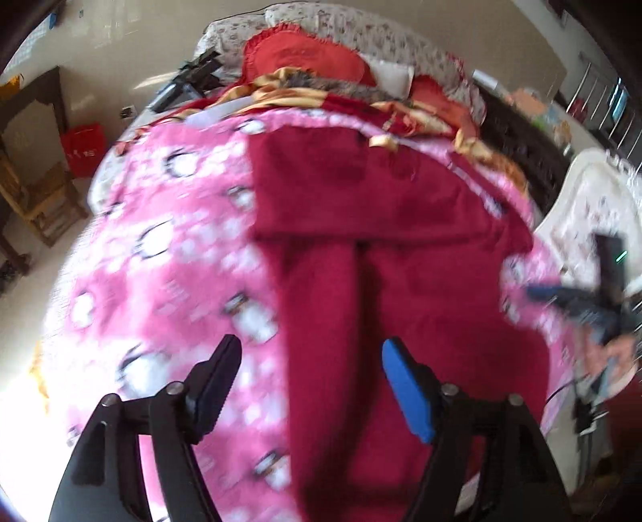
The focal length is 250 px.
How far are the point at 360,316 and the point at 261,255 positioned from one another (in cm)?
11.1

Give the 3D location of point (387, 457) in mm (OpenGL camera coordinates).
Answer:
(68, -161, -164)

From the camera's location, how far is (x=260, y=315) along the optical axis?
215 mm

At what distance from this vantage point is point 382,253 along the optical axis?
0.27m

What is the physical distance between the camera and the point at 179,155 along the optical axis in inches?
11.22

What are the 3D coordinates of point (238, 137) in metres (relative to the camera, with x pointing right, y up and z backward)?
(-0.102, 0.194, -0.300)

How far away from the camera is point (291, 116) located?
0.33 meters

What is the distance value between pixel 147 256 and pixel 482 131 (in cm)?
162.6

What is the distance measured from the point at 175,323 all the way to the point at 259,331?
0.07 m

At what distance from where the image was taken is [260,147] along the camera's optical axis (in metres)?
0.28

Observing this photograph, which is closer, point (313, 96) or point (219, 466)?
point (219, 466)

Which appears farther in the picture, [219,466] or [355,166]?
[355,166]

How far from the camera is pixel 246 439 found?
0.523 feet

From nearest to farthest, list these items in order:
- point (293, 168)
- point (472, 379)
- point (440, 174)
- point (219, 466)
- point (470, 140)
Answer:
point (219, 466) < point (472, 379) < point (293, 168) < point (440, 174) < point (470, 140)

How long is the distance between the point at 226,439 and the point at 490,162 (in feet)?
2.85

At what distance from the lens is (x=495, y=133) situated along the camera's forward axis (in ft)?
3.06

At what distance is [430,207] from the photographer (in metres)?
0.33

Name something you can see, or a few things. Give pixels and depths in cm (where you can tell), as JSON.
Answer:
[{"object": "dark red garment", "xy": [401, 257], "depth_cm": 28.3}, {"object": "floral pillow", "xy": [361, 36]}, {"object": "pink penguin-print blanket", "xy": [168, 249], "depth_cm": 21.0}, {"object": "white upholstered chair", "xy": [593, 209]}]
